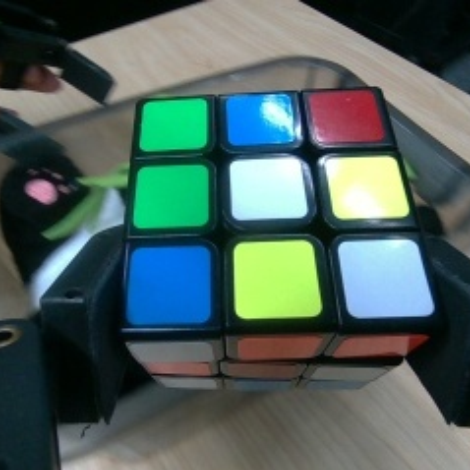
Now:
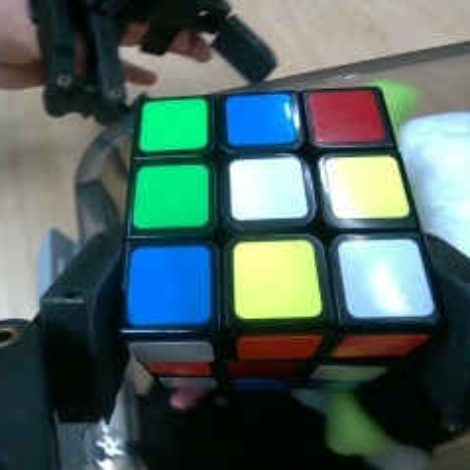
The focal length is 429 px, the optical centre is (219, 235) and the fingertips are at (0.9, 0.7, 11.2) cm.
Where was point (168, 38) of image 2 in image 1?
[18, 72]
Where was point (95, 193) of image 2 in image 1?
out of view
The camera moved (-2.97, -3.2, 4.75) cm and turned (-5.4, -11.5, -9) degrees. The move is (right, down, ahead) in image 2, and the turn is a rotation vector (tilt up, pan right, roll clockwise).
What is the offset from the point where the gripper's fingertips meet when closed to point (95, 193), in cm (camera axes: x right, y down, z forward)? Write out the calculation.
In image 1: out of view, so can't triangulate
Depth ≈ 16.4 cm
Right of the camera = (x - centre x) · depth / focal length = (95 - 219) · 16.4 / 429 = -4.7 cm
Down from the camera = (y - centre y) · depth / focal length = (193 - 235) · 16.4 / 429 = -1.6 cm
From the fingertips = (right, down, depth) - fingertips = (-4.7, -1.6, 16.4) - (0.9, 0.7, 11.2) = (-5.6, -2.3, 5.2) cm
Is that point where the fingertips would close? no
